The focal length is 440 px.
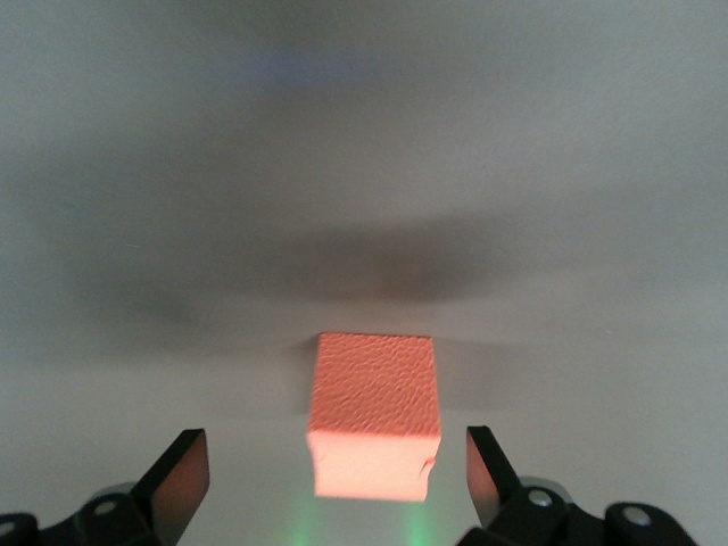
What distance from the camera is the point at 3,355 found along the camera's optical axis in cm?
27.5

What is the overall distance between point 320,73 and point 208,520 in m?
0.438

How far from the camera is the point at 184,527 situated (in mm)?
131

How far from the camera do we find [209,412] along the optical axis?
306mm

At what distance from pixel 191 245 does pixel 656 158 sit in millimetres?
207

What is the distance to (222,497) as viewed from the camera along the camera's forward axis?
395 mm

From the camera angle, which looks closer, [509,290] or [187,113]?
[187,113]

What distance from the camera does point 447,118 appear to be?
16.8 centimetres

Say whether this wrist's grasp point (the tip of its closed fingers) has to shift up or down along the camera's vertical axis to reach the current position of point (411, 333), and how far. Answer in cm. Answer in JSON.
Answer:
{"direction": "up", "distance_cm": 2.7}

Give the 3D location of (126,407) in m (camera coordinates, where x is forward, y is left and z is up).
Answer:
(0.308, 0.169, -0.094)

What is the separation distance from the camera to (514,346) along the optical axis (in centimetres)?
25.0

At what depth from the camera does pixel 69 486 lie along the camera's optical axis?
39.3 centimetres

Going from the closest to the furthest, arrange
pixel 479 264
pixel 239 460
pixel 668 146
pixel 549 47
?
pixel 549 47
pixel 668 146
pixel 479 264
pixel 239 460

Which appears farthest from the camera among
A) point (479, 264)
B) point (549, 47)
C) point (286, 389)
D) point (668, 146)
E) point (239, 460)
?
point (239, 460)

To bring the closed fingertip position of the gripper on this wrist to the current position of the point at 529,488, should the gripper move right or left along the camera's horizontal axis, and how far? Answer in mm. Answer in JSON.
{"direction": "right", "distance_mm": 52}

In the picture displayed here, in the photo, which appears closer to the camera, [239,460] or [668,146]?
[668,146]

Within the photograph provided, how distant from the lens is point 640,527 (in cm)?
9.1

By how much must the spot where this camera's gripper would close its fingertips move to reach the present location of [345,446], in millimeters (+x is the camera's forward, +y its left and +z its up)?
(49, 0, -23)

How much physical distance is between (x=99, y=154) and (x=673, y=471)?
42.6cm

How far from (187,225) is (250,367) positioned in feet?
0.346

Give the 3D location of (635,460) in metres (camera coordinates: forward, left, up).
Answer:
(0.323, -0.199, -0.137)

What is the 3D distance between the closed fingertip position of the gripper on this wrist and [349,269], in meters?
0.083

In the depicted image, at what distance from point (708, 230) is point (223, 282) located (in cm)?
23.0

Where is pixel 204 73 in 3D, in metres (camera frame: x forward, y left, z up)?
(0.161, 0.060, 0.074)

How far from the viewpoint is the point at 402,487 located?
0.232 meters

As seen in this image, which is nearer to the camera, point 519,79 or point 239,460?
point 519,79

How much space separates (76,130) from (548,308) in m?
0.232
